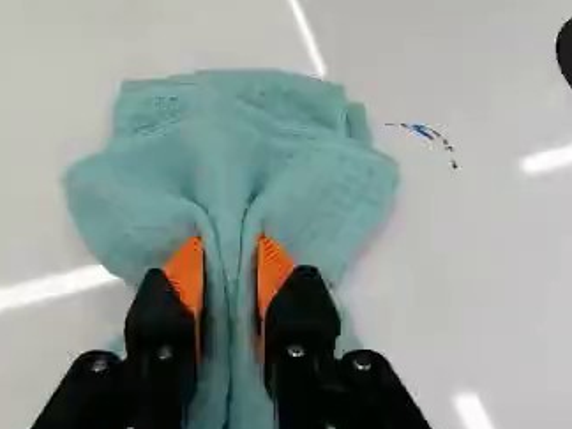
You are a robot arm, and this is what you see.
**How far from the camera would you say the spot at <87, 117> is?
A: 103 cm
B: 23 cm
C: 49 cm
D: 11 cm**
B

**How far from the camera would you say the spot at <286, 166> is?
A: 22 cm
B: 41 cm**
A

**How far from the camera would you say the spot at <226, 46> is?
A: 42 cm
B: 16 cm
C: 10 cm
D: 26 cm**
D

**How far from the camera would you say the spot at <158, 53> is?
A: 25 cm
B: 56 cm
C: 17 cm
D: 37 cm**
A

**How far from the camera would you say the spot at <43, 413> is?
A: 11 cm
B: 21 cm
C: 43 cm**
A

